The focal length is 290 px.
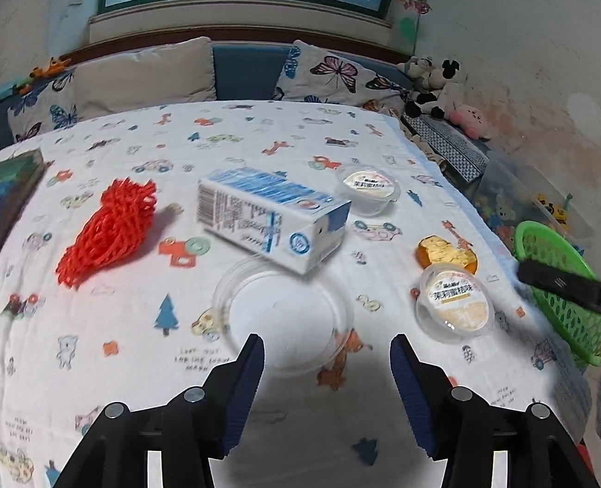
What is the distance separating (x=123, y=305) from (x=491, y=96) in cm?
145.6

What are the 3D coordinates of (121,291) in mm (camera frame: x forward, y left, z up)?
(187, 139, -33)

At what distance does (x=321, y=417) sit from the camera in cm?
14.8

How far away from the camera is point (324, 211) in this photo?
0.610 ft

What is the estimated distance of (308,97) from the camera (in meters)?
1.059

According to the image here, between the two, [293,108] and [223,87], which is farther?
[223,87]

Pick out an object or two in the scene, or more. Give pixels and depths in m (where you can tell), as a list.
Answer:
- green basket (570, 322)
- crumpled red mesh net (108, 229)
- crinkly orange wrapper (446, 252): 0.236 m
- sealed pudding cup (455, 308): 0.184 m
- clear plastic lid (285, 313)
- blue-and-white milk carton (273, 219): 0.185 m

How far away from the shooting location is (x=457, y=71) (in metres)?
0.996

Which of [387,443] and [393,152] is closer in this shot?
[387,443]

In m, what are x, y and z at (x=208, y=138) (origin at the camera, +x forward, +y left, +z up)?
(0.372, 0.131, 0.152)

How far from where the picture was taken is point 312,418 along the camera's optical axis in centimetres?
14.6

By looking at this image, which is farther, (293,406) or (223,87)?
(223,87)

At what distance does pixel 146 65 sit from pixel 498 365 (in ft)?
4.104

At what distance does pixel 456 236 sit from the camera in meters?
0.296

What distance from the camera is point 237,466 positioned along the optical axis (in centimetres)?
12.0

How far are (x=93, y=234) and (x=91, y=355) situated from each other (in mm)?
87

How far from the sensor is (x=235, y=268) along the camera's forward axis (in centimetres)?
21.9

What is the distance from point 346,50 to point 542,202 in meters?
1.264
